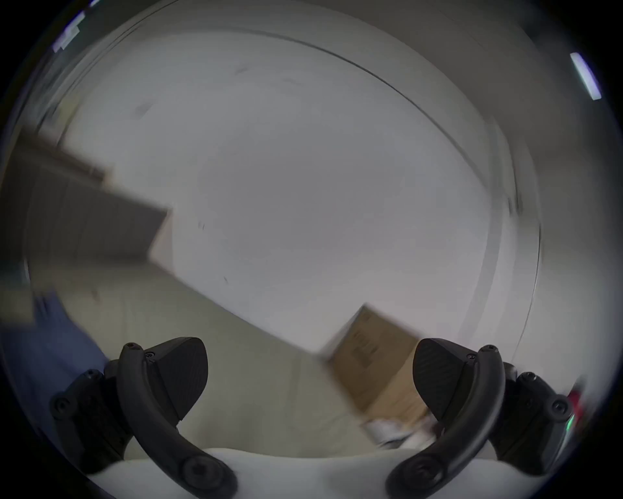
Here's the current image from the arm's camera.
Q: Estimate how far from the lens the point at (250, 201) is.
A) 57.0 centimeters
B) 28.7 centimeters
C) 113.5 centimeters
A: C) 113.5 centimeters
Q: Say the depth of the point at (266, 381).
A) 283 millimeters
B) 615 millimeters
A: B) 615 millimeters
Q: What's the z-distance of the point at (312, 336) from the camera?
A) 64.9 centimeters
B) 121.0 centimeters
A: B) 121.0 centimeters
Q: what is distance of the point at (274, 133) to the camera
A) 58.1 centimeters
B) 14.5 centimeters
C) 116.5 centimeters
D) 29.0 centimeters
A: C) 116.5 centimeters
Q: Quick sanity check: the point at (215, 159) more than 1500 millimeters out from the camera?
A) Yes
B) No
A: B) No
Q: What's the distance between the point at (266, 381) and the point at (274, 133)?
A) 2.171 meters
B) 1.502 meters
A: B) 1.502 meters
